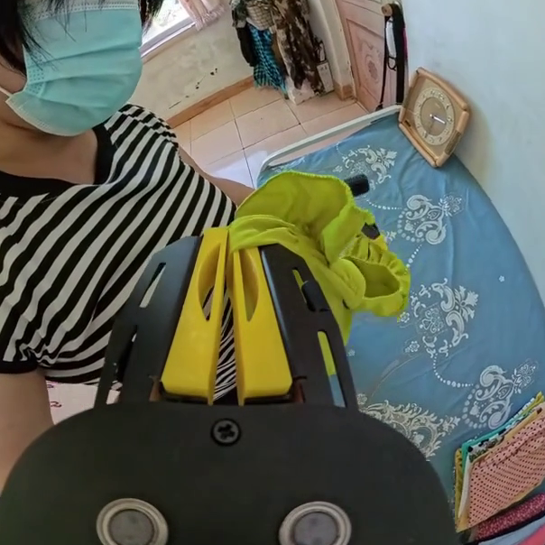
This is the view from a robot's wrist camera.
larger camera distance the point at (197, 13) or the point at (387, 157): point at (197, 13)
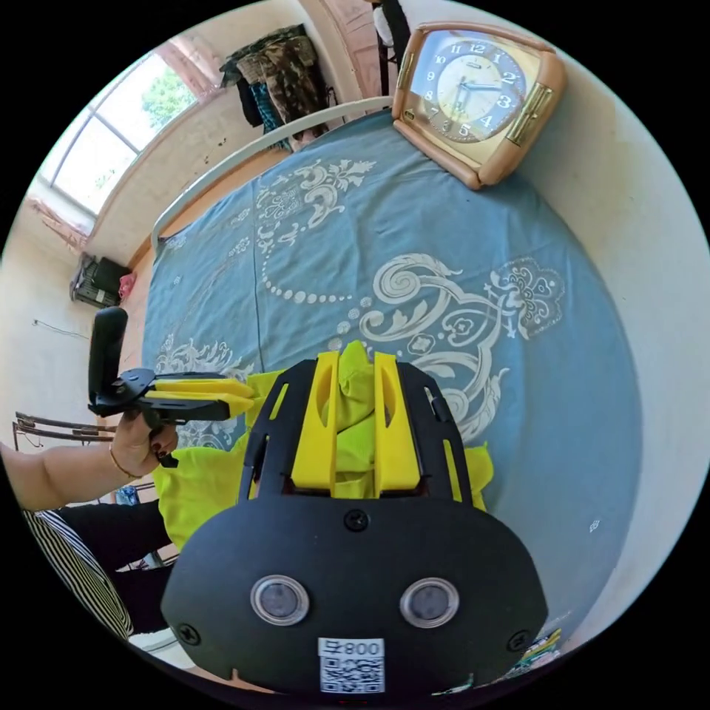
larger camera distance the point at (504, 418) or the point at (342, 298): point at (342, 298)
